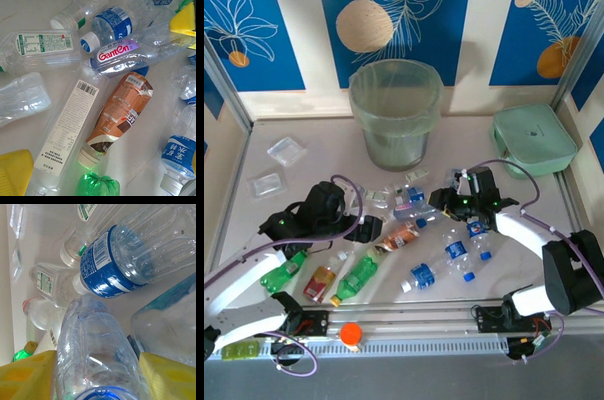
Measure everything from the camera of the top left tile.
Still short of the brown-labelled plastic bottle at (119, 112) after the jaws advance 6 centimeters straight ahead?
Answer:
Yes.
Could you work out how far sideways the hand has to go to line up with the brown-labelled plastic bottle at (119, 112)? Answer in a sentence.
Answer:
It comes to 1.3 centimeters to the right.
